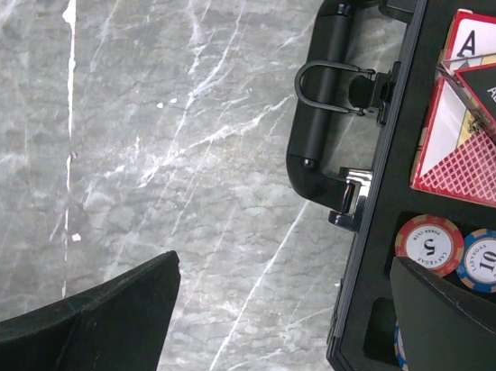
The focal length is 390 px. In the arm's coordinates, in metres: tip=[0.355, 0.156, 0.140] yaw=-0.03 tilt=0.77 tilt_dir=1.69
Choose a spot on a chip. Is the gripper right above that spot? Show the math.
Chip: pixel (491, 247)
Going straight down, the gripper lands at: (316, 220)
Gap right in the picture ~ 0.107 m
Gap up in the picture ~ -0.010 m
Picture right, in the arm's axes = (cos(yaw), sin(yaw)) = (cos(-0.03), sin(-0.03)) = (1.000, -0.030)
Picture up, in the arm's axes = (-sin(yaw), cos(yaw)) = (0.030, 1.000)
Move = gap right * picture right + gap up * picture up = 0.107 * (1.000, -0.030) + (-0.010) * (0.030, 1.000) = (0.107, -0.013) m
Goal = tip + move = (0.355, 0.156) + (0.107, -0.013) = (0.462, 0.143) m
Distance to move = sqrt(0.107**2 + (-0.013)**2) = 0.108 m
Lined up (within 0.02 m)? 0.108 >= 0.02, so no
